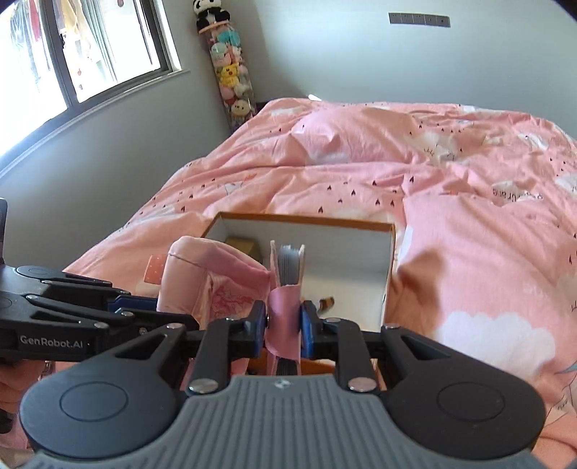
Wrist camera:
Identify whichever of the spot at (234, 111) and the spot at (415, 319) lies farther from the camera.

spot at (234, 111)

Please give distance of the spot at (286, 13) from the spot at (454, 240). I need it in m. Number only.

2.12

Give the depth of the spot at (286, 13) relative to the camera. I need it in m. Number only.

1.51

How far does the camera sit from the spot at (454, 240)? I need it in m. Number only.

0.33

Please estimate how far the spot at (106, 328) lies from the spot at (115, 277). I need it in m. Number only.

0.34

